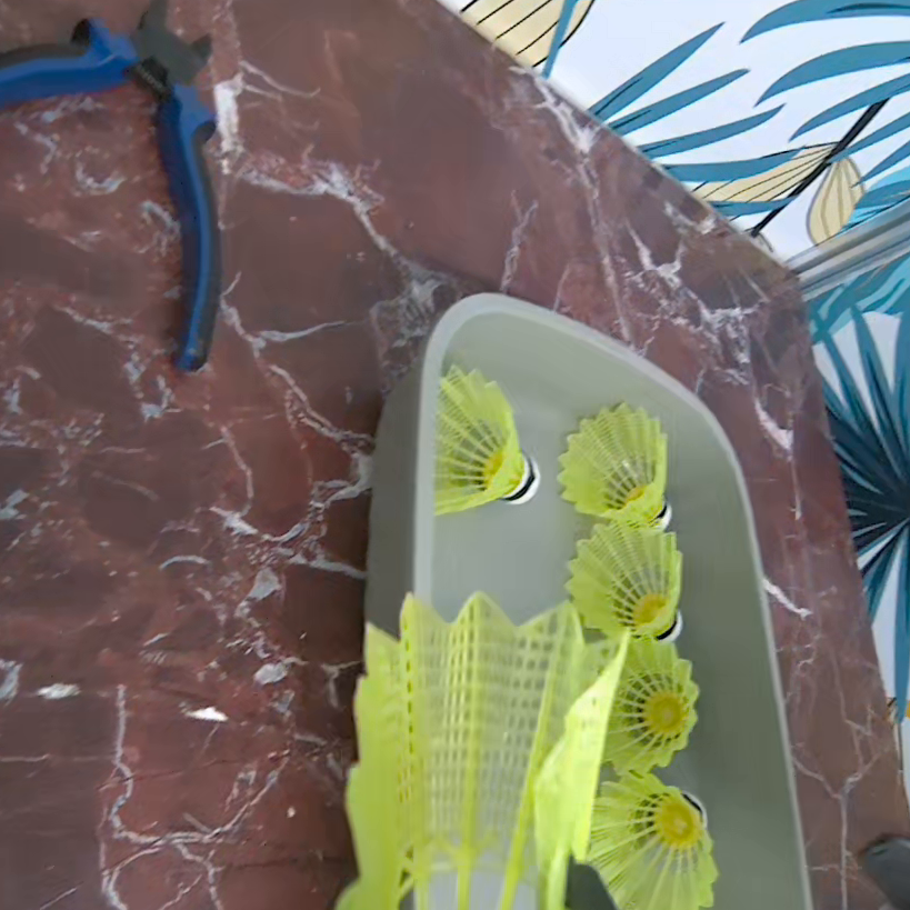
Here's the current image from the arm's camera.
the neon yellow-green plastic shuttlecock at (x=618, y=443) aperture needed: 6.0 centimeters
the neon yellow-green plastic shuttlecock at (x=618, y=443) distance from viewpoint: 42.9 centimeters
